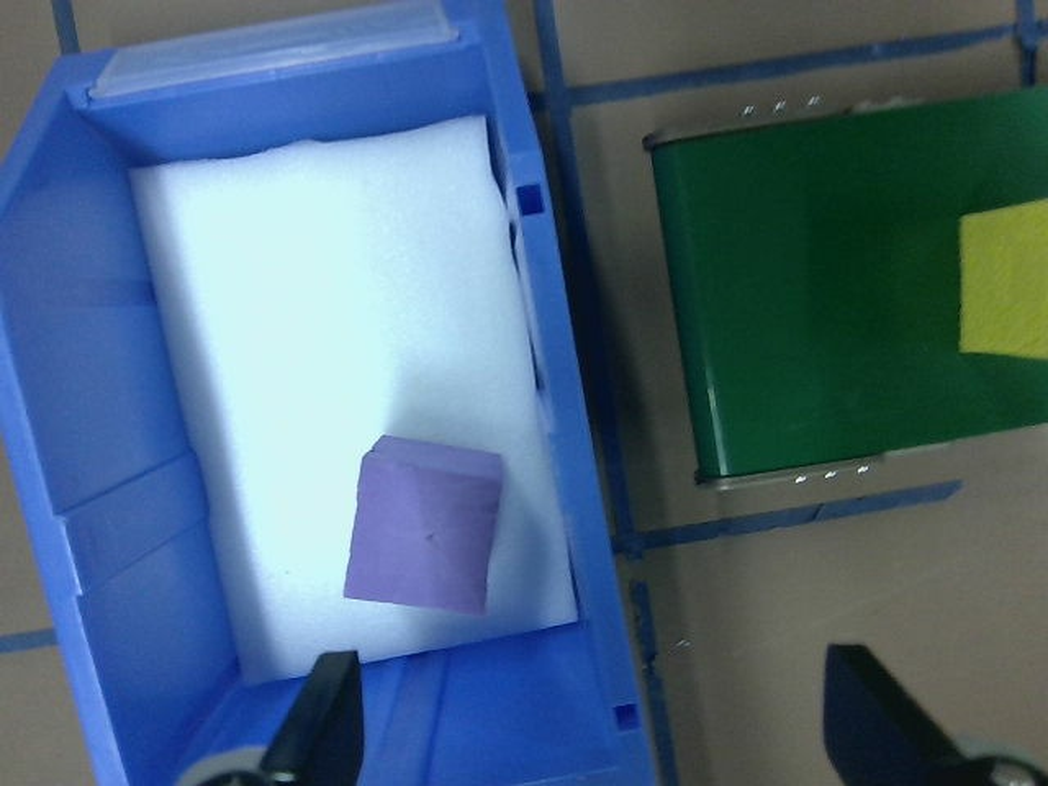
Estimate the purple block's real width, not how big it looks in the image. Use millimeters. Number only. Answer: 59
